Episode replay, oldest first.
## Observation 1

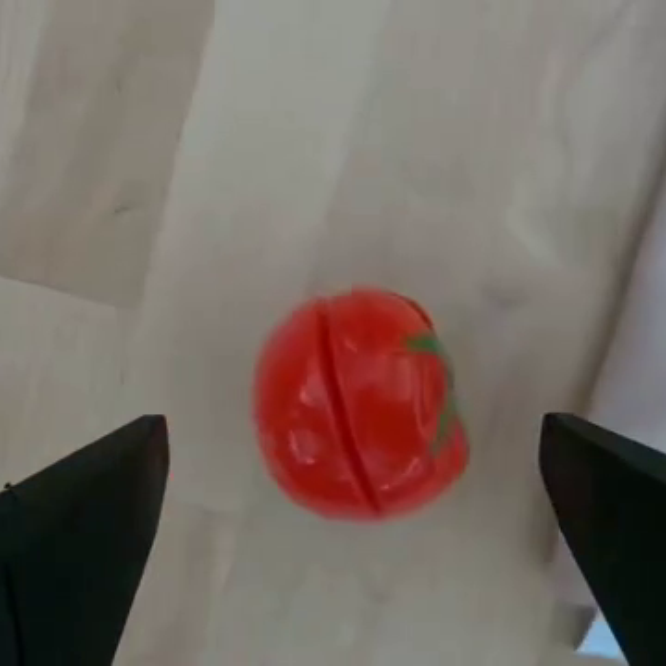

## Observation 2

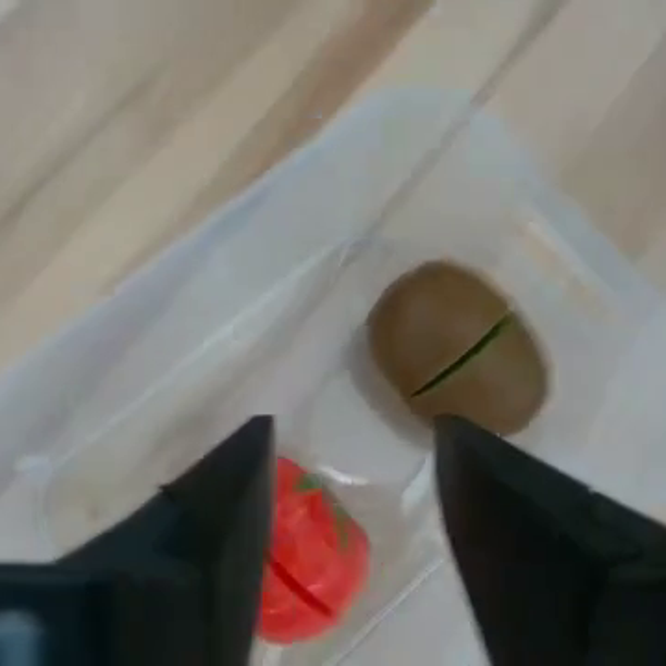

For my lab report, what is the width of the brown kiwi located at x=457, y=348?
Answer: That'd be about 2.5in.
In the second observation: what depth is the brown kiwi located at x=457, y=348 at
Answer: It's roughly 7.5in from the lens.
